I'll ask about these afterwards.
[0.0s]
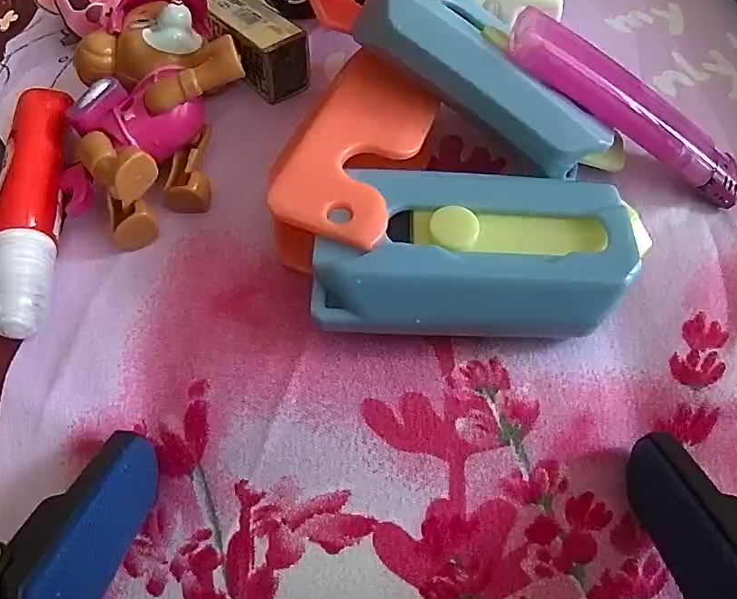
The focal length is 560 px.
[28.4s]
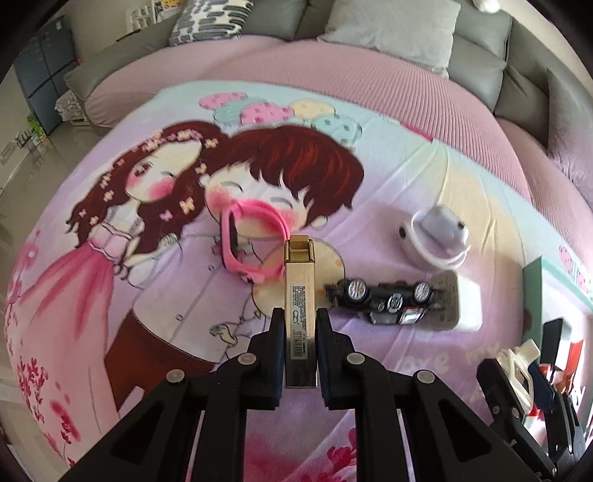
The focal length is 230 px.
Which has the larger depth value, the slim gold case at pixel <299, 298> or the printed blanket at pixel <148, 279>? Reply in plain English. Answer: The printed blanket, I'd say.
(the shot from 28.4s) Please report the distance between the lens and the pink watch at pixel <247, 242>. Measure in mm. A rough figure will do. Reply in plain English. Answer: 167 mm, roughly.
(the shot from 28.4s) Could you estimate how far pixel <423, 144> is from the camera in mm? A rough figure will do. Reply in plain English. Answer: Somewhere near 236 mm.
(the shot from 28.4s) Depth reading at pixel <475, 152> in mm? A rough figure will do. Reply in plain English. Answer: Depth: 267 mm.
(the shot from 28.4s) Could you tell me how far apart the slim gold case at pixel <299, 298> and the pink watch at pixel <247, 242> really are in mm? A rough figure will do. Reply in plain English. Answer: 76 mm
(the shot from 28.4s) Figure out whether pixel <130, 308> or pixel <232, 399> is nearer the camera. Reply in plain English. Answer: Pixel <232, 399> is in front.
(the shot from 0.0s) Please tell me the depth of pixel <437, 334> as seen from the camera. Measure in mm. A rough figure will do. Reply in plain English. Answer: The camera is 116 mm from pixel <437, 334>.
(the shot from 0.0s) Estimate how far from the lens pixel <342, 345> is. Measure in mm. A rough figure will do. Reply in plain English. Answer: Looks like 115 mm.
